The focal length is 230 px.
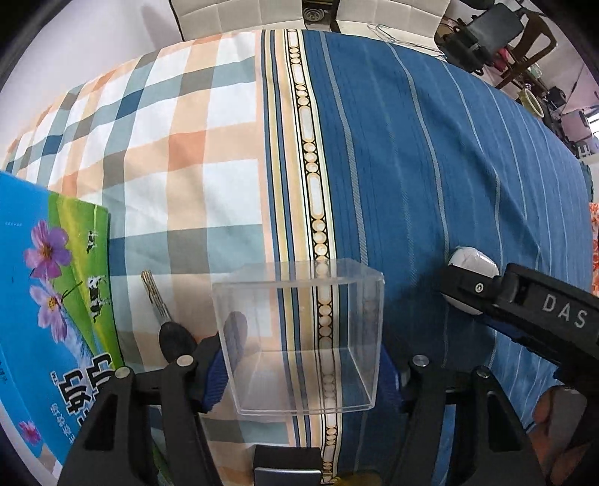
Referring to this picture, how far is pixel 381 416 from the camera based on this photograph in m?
0.145

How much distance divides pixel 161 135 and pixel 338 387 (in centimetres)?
20.8

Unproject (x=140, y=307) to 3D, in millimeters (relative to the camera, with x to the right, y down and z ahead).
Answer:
(-117, 38, 138)

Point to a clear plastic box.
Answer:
(303, 336)

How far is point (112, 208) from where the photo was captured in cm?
13.6

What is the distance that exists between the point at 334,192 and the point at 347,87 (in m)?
0.093

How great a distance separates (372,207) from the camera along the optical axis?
0.473 feet

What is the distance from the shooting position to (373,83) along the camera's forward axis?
14.3 cm

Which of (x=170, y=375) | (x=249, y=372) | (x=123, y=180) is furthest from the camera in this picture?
(x=123, y=180)

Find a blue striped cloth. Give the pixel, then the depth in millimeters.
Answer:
(431, 149), 146 millimeters

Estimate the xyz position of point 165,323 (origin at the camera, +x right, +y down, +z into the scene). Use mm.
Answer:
(-94, 47, 136)

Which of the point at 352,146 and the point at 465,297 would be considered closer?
the point at 465,297

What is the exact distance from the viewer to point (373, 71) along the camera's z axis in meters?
0.143

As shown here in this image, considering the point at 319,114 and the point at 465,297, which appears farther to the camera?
the point at 319,114

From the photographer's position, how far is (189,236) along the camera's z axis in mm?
140

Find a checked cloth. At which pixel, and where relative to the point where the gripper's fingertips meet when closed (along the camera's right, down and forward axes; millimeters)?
(179, 149), offset (-88, -113, 9)

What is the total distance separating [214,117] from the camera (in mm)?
140

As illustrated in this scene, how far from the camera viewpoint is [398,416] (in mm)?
146

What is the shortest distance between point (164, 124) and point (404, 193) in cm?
19.2

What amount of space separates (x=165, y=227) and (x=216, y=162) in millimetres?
57
